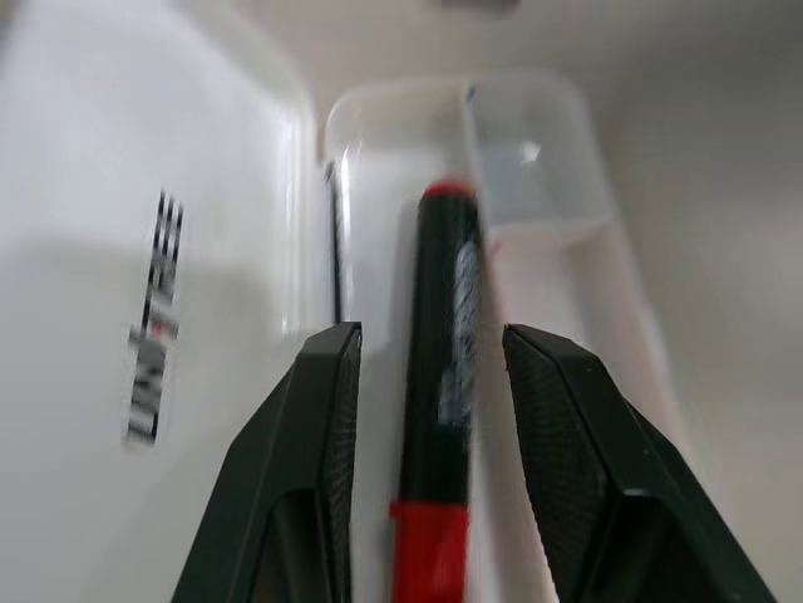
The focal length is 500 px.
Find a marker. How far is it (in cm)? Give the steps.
Pixel: (442, 378)
Endpoints: (407, 391), (471, 394)
Apparent span = sqrt((471 - 407)^2 + (394 - 391)^2) = 64 px
True span: about 1.6 cm
Distance from the camera = focal length * true span / apparent span = 500 * 1.6 / 64 = 12.5 cm
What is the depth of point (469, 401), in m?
0.127
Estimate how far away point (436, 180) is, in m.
0.161
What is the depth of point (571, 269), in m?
0.149
